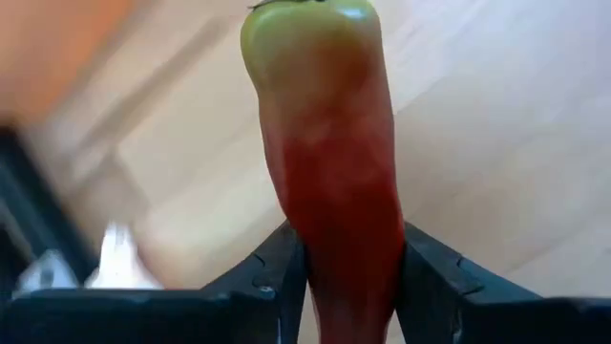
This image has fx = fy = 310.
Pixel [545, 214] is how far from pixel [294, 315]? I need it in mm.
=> 129 mm
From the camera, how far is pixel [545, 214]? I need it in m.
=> 0.141 m
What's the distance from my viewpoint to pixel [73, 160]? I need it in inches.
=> 8.2 in
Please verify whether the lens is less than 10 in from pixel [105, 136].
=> yes
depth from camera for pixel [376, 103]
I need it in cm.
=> 7.3 cm
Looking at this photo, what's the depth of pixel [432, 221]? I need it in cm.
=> 15.4 cm
